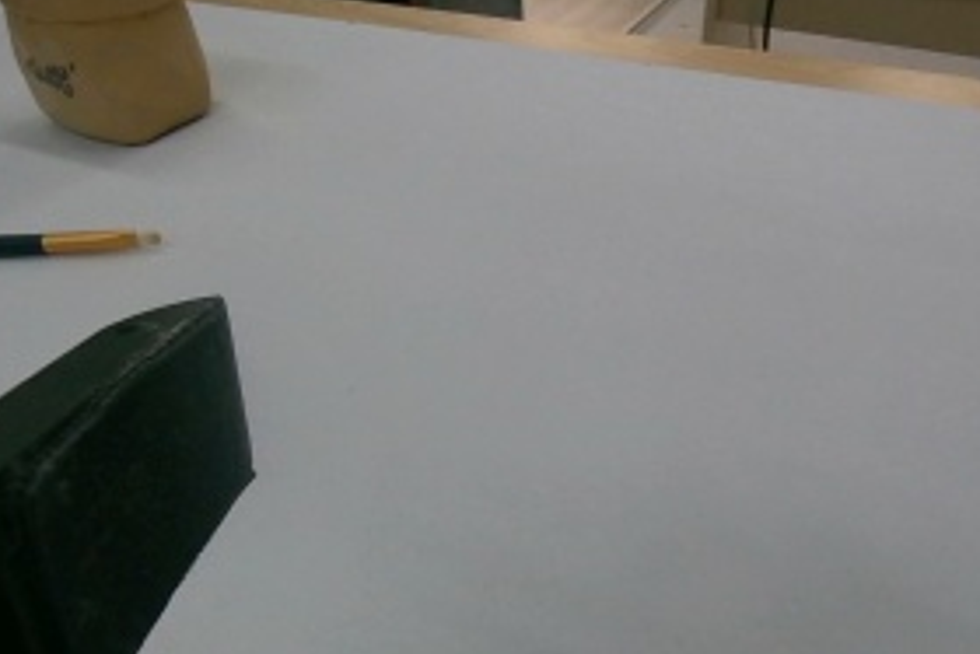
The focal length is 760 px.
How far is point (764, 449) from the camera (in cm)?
21.7
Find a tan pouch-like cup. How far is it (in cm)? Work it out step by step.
Position in the image: (103, 36)
Edges: (19, 62), (186, 11)
Size in pixels = √((186 - 19)² + (62 - 11)²) = 175 px
Real size ≈ 7.8 cm
Depth = focal length × real size / size in pixels = 760 × 7.8 / 175 = 33.9 cm
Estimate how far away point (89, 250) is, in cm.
29.2
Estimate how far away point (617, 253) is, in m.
0.29
